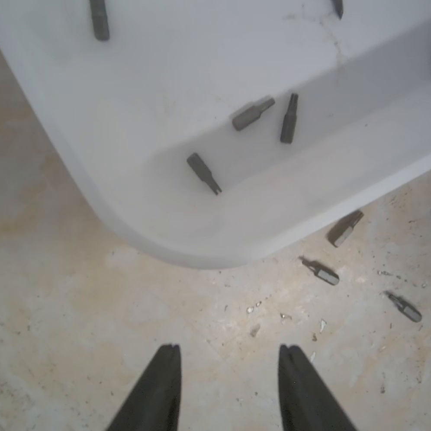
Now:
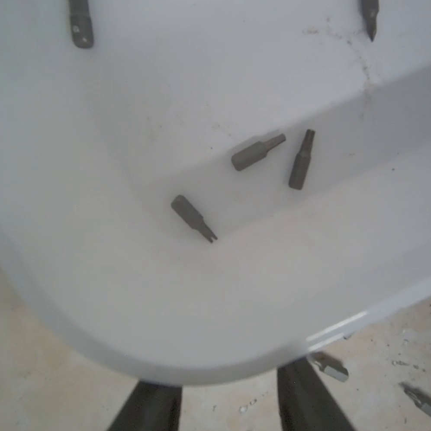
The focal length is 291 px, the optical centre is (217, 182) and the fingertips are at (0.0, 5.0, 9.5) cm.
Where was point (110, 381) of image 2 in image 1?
[141, 281]
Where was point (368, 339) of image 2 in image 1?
[355, 250]
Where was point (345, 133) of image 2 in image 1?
[324, 98]
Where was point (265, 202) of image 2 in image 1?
[262, 157]
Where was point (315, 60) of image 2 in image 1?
[295, 36]
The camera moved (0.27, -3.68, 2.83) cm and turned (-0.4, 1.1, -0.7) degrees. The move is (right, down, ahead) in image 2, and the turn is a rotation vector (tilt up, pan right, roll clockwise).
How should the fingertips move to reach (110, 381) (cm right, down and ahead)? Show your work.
Same point in image 1: (141, 281)
Lens distortion: small
Without the rotation = (141, 281) rotated by (0.4, -1.1, 0.7) degrees = (134, 278)
Disparity in y = 278 − 381 = -103 px
Pixels from centre = 278 − 182 = 96 px
Depth = (focal length × move down − pixels from centre × move ahead) ÷ disparity = (291 × (-3.68) − 96 × 2.83) ÷ (-103) = (-1070.88 − 271.68) ÷ (-103) = -1342.56 ÷ (-103) = 13.0 cm
Right of the camera ≈ -4.8 cm
Down from the camera ≈ 8.3 cm
Offset = (right, down, depth) − fingertips = (-4.8, 8.3, 13.0) − (0.0, 5.0, 9.5) = (-4.8, 3.3, 3.5) cm
Between the fingers? no
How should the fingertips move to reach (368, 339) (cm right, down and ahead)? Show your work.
Same point in image 1: (355, 250)
Lens distortion: small
Without the rotation = (355, 250) rotated by (0.4, -1.1, 0.7) degrees = (347, 249)
Disparity in y = 249 − 339 = -90 px
Pixels from centre = 249 − 182 = 67 px
Depth = (focal length × move down − pixels from centre × move ahead) ÷ disparity = (291 × (-3.68) − 67 × 2.83) ÷ (-90) = (-1070.88 − 189.61) ÷ (-90) = -1260.49 ÷ (-90) = 14.0 cm
Right of the camera ≈ 7.2 cm
Down from the camera ≈ 7.1 cm
Offset = (right, down, depth) − fingertips = (7.2, 7.1, 14.0) − (0.0, 5.0, 9.5) = (7.2, 2.1, 4.5) cm
Between the fingers? no
